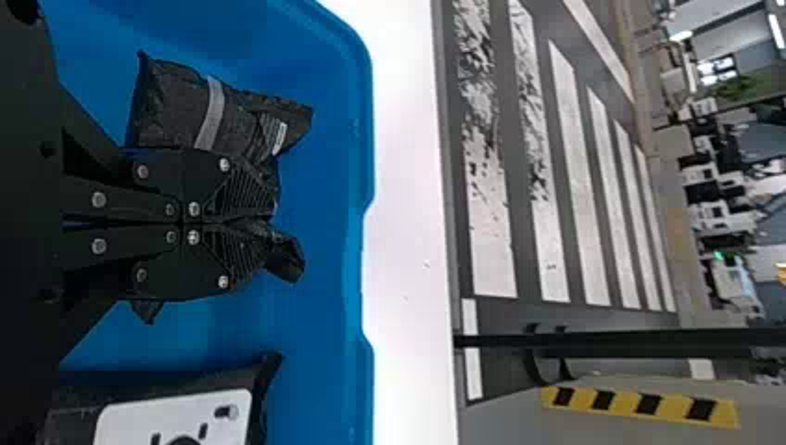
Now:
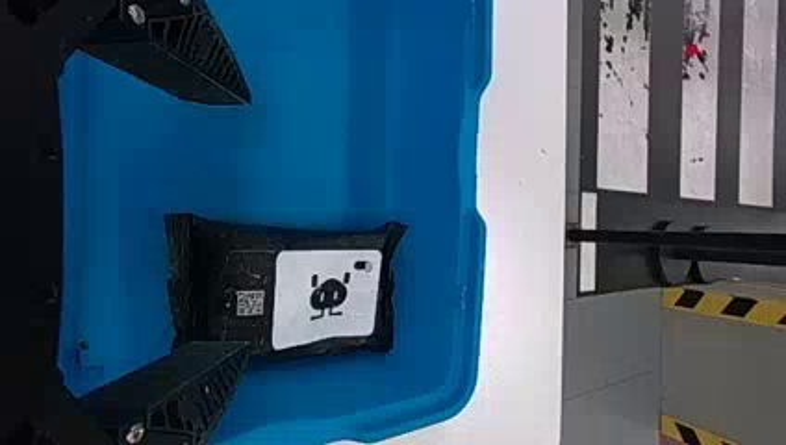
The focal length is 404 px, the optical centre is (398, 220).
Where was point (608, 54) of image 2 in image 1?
[473, 177]
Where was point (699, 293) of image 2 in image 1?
[571, 390]
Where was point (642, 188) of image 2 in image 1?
[512, 292]
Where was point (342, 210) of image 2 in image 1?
[205, 340]
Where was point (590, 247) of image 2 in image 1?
[474, 352]
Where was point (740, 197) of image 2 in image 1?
[587, 298]
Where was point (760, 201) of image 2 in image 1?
[601, 300]
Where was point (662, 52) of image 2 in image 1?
[514, 178]
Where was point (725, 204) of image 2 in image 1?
[577, 305]
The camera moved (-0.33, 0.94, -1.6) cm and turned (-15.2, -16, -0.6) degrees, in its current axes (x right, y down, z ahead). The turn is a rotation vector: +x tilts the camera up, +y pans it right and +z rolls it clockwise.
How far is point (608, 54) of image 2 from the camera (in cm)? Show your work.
Match in image 1: (473, 177)
Lens distortion: small
Without the rotation = (473, 177) rotated by (15.2, 16, 0.6) degrees = (612, 53)
Parallax in x = 612 - 608 = 4 px, too small to triangulate
Estimated depth ~ 174.8 cm
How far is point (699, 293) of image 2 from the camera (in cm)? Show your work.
Match in image 1: (571, 390)
Lens distortion: small
Without the rotation = (571, 390) rotated by (15.2, 16, 0.6) degrees = (704, 294)
Parallax in x = 704 - 699 = 5 px, too small to triangulate
Estimated depth ~ 187.2 cm
